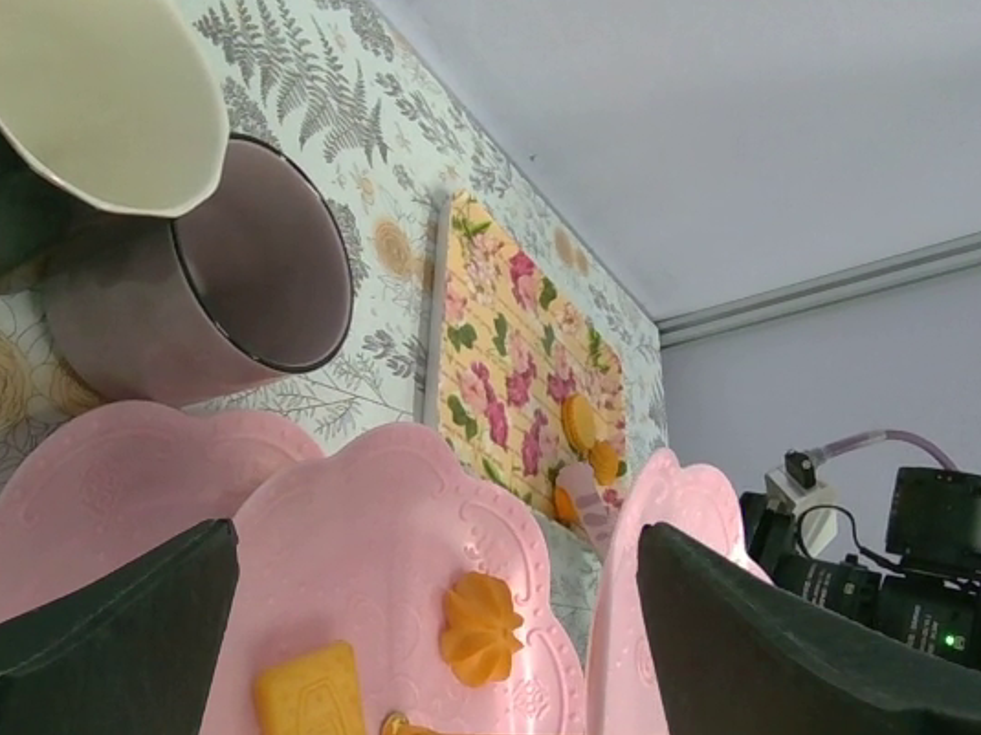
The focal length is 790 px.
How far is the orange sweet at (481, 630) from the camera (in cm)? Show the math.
Actual span: about 4.2 cm
Endpoints: (481, 572), (481, 686)
Apparent span = 686 - 572 = 114 px
Depth = focal length * actual span / apparent span = 790 * 4.2 / 114 = 29.1 cm
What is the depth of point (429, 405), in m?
0.501
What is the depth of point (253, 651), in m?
0.216
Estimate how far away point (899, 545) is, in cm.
45.5
